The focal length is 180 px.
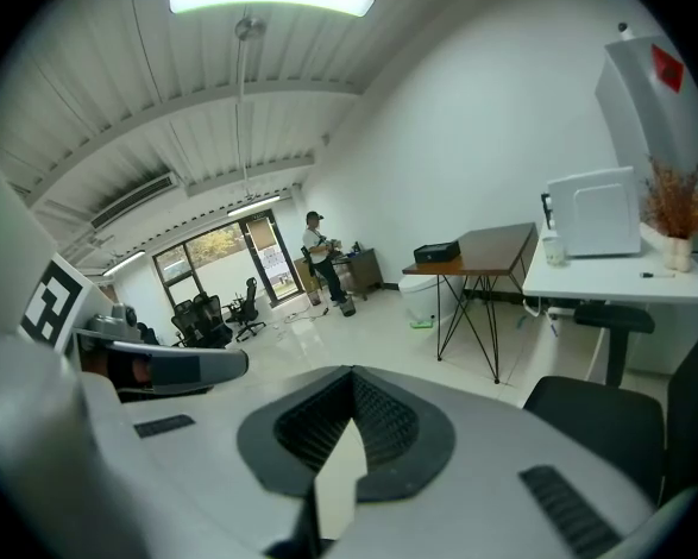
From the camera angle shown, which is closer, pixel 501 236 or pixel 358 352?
pixel 501 236

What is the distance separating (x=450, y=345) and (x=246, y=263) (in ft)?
15.642

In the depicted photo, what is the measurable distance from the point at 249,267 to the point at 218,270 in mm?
811

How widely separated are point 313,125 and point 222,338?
328.9cm

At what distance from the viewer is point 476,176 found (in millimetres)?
1179

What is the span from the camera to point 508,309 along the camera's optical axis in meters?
1.269

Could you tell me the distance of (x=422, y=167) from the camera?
5.098ft

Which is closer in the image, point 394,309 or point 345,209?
point 394,309

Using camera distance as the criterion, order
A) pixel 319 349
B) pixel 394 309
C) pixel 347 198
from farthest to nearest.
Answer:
1. pixel 347 198
2. pixel 394 309
3. pixel 319 349

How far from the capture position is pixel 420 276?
1.598 metres

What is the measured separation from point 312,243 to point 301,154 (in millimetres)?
1916

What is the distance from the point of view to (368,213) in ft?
8.432

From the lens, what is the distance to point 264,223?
448.2cm

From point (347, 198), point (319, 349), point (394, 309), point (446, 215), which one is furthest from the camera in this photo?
point (347, 198)

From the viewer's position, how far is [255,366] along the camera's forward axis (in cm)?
197.2

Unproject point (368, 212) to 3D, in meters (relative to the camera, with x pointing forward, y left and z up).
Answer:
(2.557, -0.279, 0.994)

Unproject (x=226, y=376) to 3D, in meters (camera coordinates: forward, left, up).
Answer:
(0.123, 0.103, -0.081)

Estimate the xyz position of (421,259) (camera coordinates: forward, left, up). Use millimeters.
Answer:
(1018, -430, 117)

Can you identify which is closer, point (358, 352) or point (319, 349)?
point (358, 352)

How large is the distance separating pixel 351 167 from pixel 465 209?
177.6 centimetres

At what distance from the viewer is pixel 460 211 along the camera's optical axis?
1439 mm

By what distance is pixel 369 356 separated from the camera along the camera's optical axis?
1.527 m

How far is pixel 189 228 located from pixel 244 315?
263.5 cm
